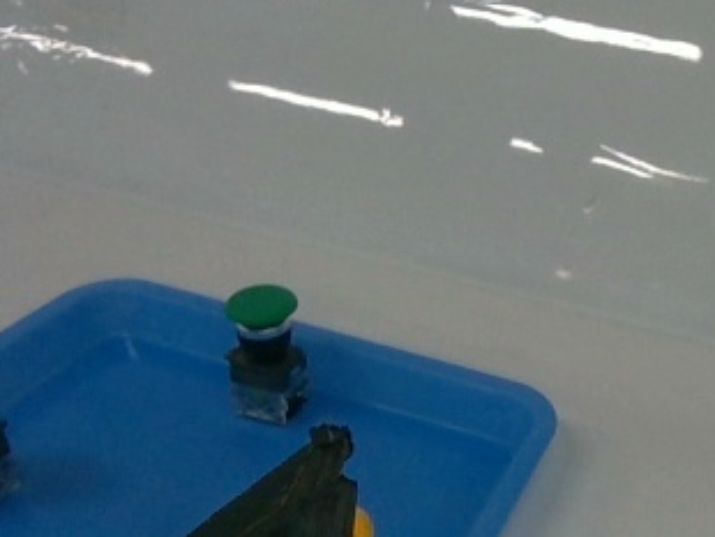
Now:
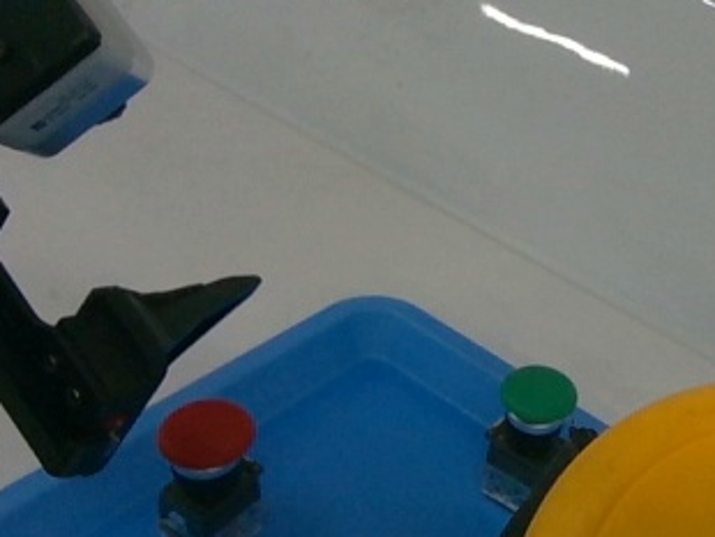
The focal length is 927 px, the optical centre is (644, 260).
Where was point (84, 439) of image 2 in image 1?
moved
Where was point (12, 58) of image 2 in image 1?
moved
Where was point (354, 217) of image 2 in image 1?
[82, 233]
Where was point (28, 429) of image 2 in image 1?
moved
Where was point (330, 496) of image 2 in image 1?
[88, 448]
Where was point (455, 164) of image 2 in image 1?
[178, 169]
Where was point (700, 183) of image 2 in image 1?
[403, 133]
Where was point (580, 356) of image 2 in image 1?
[322, 302]
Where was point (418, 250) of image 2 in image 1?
[153, 248]
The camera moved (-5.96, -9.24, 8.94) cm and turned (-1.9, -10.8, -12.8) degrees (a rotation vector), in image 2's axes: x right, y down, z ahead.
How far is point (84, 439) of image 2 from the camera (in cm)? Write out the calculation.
Match in image 1: it moved, so can't triangulate
Depth ≈ 25.3 cm
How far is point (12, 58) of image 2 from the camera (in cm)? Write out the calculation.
Match in image 1: it moved, so can't triangulate
Depth ≈ 22.1 cm
